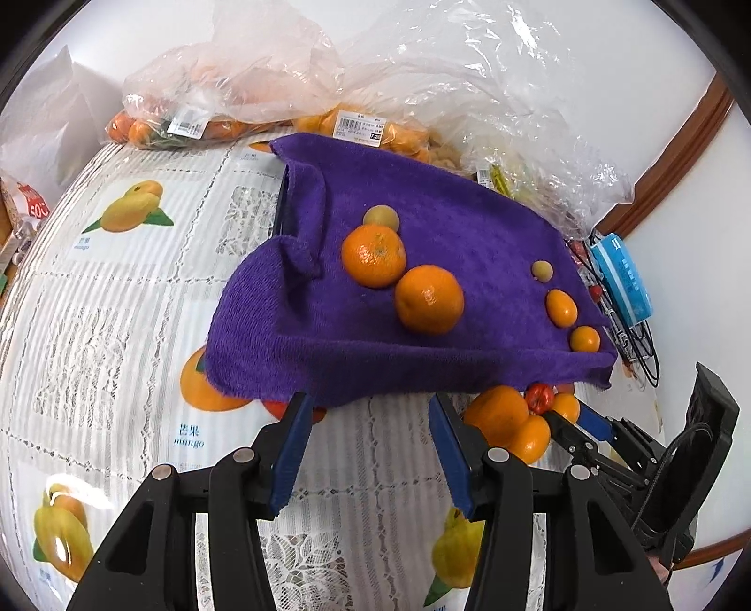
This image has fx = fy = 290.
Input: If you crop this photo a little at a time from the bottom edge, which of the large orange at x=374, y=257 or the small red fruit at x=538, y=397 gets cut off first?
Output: the small red fruit
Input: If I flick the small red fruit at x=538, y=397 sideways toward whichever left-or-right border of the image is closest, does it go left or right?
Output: right
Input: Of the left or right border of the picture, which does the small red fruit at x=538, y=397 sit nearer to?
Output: right
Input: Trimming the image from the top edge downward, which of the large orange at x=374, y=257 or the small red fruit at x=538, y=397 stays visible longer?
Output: the small red fruit
